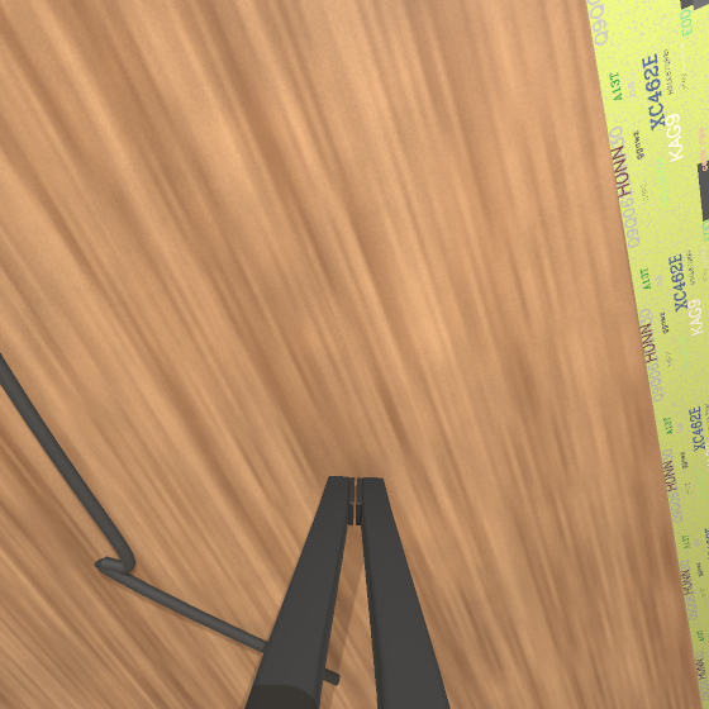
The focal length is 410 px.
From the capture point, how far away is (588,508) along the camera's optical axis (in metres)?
0.158

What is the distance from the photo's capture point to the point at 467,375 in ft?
0.458

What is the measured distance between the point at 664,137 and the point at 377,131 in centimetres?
86.1

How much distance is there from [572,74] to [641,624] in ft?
0.706

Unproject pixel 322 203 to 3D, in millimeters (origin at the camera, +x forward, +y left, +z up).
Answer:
(121, 10, 45)

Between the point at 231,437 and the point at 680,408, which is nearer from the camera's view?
the point at 231,437

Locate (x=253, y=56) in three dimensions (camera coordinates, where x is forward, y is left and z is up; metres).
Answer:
(0.109, 0.027, 0.080)

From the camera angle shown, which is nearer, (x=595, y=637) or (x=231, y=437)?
(x=231, y=437)

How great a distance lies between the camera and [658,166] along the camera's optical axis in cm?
72.8

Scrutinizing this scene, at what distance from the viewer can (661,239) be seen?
2.525 ft

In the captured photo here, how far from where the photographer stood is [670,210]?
0.753 metres

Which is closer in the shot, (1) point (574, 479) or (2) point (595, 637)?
(1) point (574, 479)

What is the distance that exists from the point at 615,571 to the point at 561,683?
68 millimetres

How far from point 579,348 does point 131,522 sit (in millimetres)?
178

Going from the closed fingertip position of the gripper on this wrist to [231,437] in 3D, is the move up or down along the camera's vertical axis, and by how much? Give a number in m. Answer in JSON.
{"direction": "up", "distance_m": 0.019}

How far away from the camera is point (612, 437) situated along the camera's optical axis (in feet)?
0.483

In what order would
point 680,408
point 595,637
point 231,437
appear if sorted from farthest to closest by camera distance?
point 680,408
point 595,637
point 231,437

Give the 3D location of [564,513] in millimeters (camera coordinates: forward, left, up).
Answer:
(158, -81, -62)

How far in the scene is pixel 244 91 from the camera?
0.112m

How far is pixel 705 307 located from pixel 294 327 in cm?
99.1

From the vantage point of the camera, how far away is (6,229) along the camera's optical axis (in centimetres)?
12.4

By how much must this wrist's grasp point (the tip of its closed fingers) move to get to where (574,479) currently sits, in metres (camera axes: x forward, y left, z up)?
(0.003, -0.082, 0.002)

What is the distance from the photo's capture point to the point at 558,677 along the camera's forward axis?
189 millimetres

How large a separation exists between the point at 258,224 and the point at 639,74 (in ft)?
2.844

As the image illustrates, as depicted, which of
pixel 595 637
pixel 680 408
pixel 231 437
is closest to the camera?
pixel 231 437

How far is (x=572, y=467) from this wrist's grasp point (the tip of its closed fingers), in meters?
0.081
